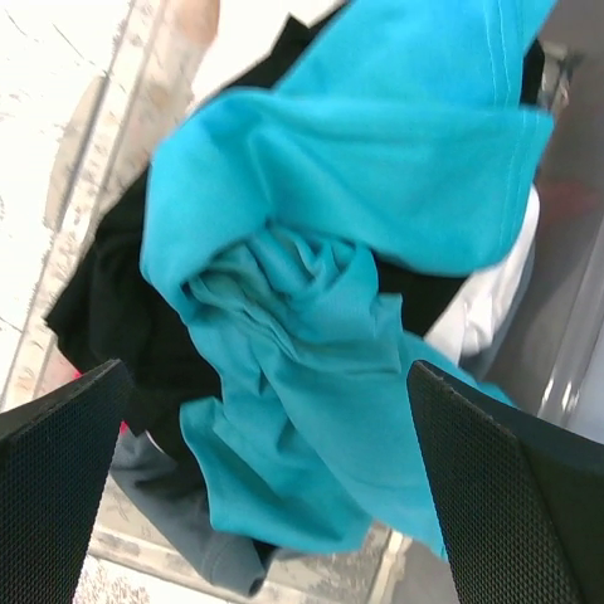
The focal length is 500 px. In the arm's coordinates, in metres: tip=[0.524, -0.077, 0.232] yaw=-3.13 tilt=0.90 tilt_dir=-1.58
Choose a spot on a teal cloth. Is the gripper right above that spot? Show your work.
Teal cloth: pixel (394, 147)
Where the gripper would land: (264, 353)
Gap right in the picture ≈ 0.059 m
Gap up in the picture ≈ 0.094 m
Picture right, in the arm's axes = (cos(yaw), sin(yaw)) = (cos(-3.13), sin(-3.13)) = (-1.000, -0.012)
Picture up, in the arm's axes = (-sin(yaw), cos(yaw)) = (0.012, -1.000)
Move = gap right * picture right + gap up * picture up = 0.059 * (-1.000, -0.012) + 0.094 * (0.012, -1.000) = (-0.058, -0.095) m
Goal = tip + move = (0.524, -0.077) + (-0.058, -0.095) = (0.466, -0.172) m
Distance to move = sqrt((-0.058)^2 + (-0.095)^2) = 0.111 m
Lined up (within 0.02 m)? 0.111 >= 0.02, so no
